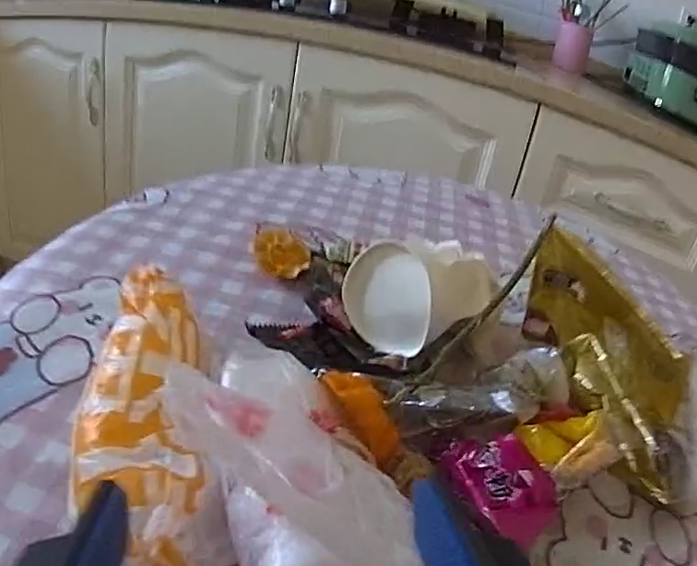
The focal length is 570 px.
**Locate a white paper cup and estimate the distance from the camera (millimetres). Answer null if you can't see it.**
[389, 300], 265 mm

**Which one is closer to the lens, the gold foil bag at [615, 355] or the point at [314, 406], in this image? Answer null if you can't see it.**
point at [314, 406]

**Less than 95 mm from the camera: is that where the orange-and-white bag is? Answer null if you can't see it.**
No.

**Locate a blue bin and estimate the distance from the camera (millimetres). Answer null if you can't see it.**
null

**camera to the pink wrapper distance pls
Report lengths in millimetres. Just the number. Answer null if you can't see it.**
184

